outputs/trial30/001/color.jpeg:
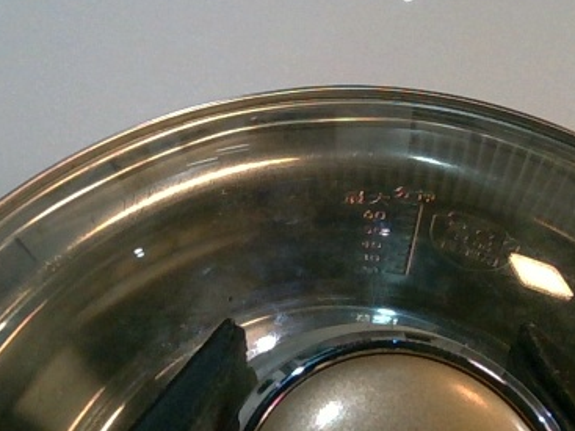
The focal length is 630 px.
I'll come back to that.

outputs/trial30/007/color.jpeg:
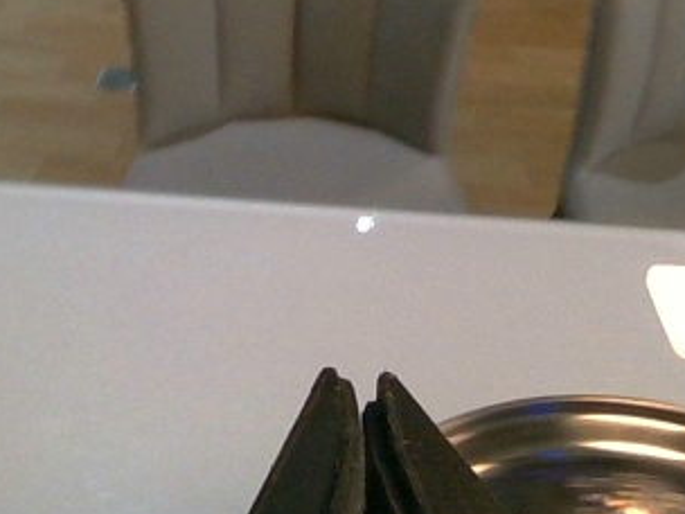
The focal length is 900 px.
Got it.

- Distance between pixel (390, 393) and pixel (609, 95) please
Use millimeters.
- about 1114 millimetres
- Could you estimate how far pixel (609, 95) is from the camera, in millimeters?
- about 1138 millimetres
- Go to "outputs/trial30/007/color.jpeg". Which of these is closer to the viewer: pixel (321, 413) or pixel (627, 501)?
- pixel (321, 413)
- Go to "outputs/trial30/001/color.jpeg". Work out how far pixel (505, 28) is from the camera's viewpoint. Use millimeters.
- about 423 millimetres
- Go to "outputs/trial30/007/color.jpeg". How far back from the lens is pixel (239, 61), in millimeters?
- about 1138 millimetres
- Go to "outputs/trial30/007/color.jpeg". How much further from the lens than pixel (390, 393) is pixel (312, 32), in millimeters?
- about 1039 millimetres
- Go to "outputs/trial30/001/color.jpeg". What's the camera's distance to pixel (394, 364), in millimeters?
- about 81 millimetres
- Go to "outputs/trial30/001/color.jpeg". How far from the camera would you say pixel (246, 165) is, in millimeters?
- about 180 millimetres
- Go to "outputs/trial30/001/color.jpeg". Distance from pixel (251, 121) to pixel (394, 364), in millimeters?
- about 112 millimetres
